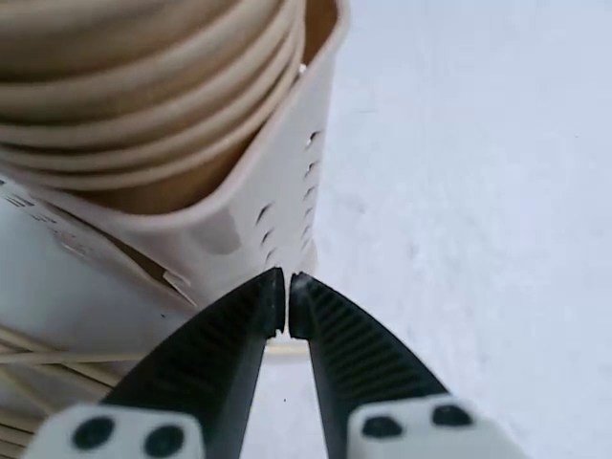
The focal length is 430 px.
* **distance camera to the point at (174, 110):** 6.7 cm
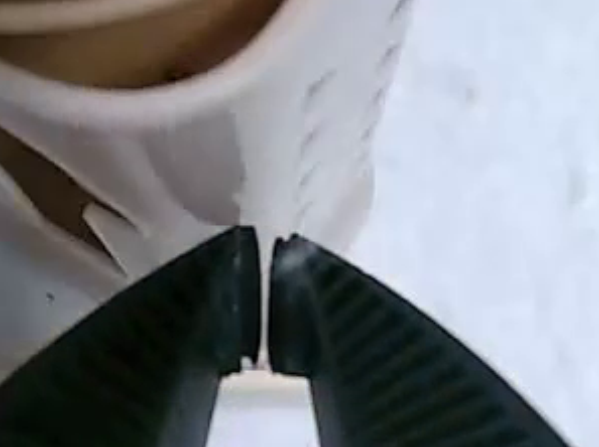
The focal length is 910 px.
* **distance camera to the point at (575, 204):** 24.1 cm
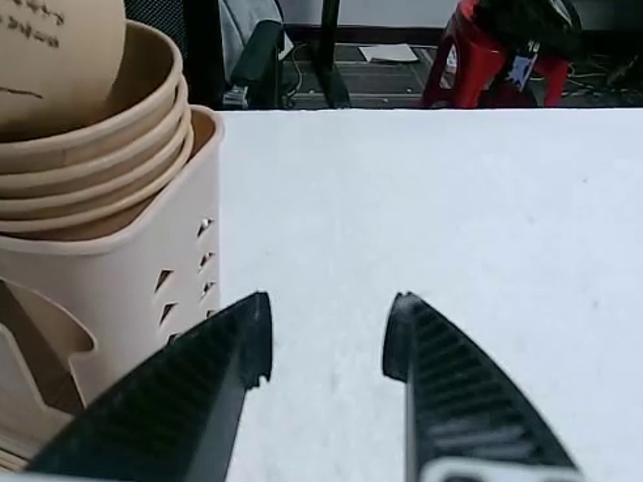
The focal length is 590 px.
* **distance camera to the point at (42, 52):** 12.4 cm
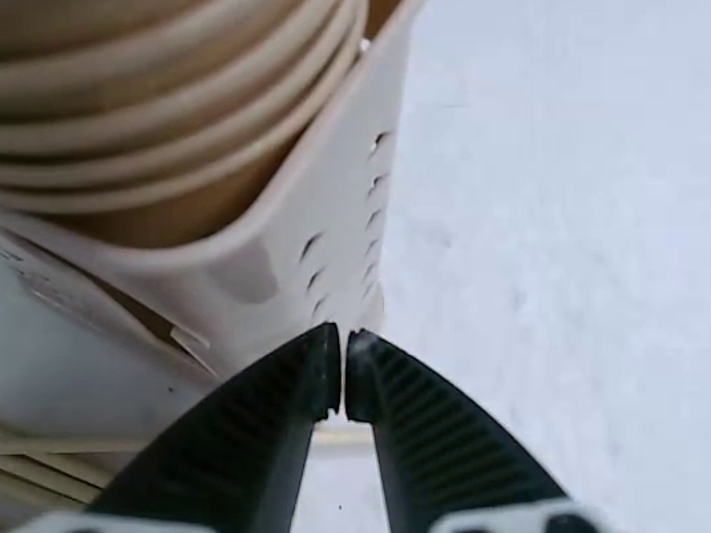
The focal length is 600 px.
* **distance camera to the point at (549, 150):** 27.0 cm
